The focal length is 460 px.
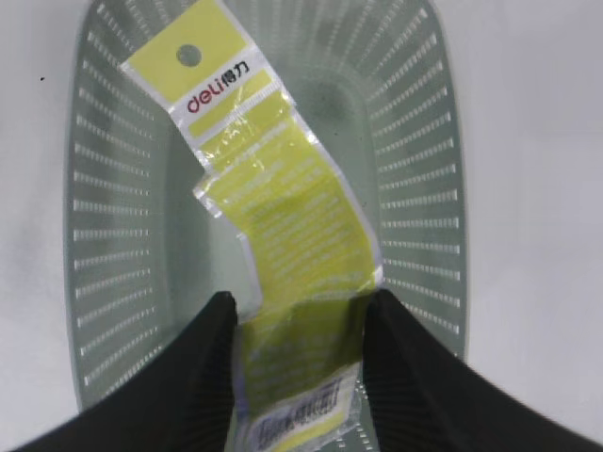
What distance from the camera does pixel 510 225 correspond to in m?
0.285

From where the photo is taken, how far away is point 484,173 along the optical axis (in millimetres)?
285

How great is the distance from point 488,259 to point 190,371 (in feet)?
0.794

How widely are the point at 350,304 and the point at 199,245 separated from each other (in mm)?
168

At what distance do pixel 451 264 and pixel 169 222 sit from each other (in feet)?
0.509

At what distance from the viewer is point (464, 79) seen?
28.6 centimetres

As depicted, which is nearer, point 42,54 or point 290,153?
point 290,153

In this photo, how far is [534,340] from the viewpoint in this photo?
28.3 centimetres

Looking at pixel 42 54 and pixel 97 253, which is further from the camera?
pixel 42 54

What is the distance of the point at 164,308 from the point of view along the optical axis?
0.855 feet

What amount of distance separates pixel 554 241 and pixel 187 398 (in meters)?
0.276

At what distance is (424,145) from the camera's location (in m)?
0.221

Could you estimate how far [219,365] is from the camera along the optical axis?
95 millimetres

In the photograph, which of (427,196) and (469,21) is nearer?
(427,196)

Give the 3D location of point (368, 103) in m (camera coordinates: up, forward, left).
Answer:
(0.061, 0.270, -0.038)

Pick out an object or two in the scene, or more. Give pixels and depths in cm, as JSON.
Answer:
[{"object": "waste paper", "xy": [273, 217], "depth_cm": 12.2}]

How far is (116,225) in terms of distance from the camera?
21.8cm

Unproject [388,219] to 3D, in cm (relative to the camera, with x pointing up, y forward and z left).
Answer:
(-0.7, 26.3, -4.9)
